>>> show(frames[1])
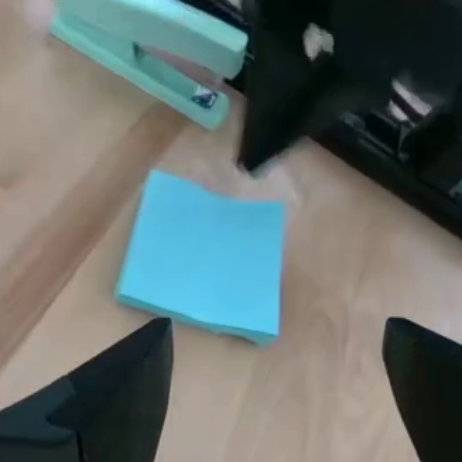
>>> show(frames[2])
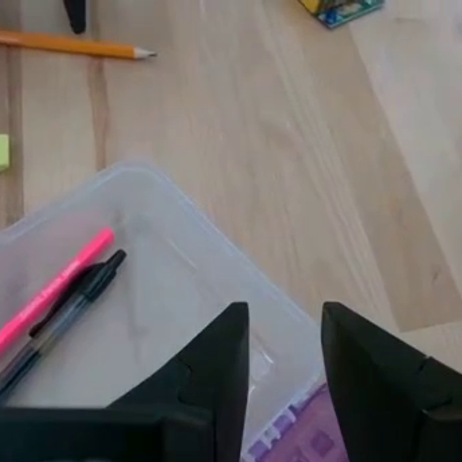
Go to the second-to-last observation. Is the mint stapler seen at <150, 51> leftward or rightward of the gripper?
left
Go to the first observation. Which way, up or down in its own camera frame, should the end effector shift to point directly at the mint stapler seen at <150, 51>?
up
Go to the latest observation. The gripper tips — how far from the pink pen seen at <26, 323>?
about 136 millimeters
